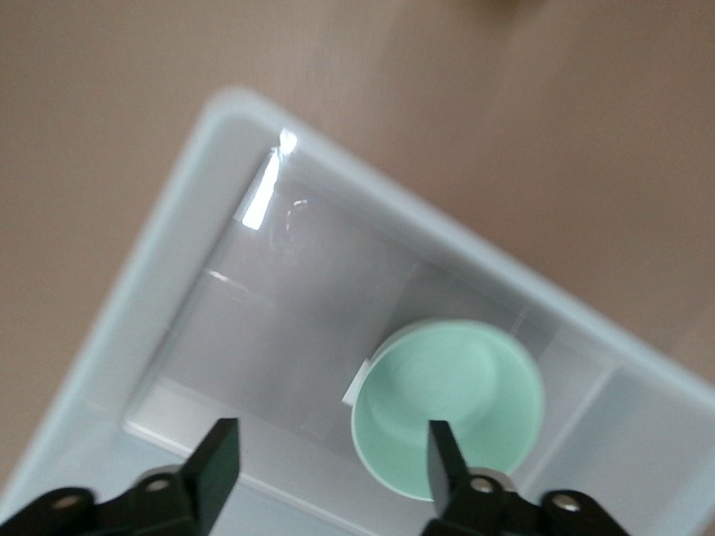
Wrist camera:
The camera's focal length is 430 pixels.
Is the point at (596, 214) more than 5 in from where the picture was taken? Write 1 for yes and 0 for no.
1
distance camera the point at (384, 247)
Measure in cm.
Somewhere near 27.9 cm.
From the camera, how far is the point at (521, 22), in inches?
Close to 10.0 in.
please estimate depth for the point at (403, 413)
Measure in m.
Its depth is about 0.303 m.
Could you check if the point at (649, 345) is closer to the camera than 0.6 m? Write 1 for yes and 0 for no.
1
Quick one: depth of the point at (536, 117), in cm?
Estimated at 26.6 cm.
